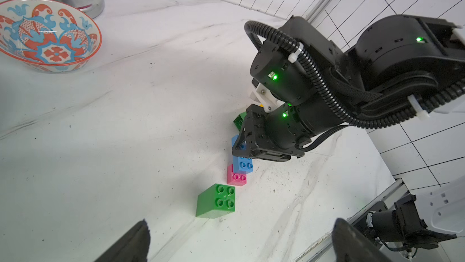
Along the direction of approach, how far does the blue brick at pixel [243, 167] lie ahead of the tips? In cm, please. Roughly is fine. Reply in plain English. The approach-axis offset between the TCP and the blue brick at pixel [243, 167] is 21 cm.
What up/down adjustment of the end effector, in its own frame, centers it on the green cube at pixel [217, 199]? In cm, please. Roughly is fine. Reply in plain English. The up/down move of the end effector in its own frame that lines it up with the green cube at pixel [217, 199] is 11 cm down.
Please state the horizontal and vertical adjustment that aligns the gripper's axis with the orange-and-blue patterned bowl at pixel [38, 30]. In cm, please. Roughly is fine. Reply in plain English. To center the orange-and-blue patterned bowl at pixel [38, 30] on the tool axis, the gripper moves 31 cm left and 7 cm up.
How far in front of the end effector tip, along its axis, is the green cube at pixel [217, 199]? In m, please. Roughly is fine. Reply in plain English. The approach-axis offset between the TCP and the green cube at pixel [217, 199] is 0.12 m.
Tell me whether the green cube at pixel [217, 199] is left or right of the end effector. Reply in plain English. For alignment with the green cube at pixel [217, 199], the direction of travel is left.
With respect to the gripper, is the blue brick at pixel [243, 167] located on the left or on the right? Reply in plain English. The blue brick at pixel [243, 167] is positioned to the gripper's right.
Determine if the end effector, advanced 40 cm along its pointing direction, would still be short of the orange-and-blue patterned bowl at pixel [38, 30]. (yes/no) No
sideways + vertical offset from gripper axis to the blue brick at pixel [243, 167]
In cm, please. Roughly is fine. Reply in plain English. The alignment correction needed for the blue brick at pixel [243, 167] in the gripper's frame is 2 cm right and 14 cm down.
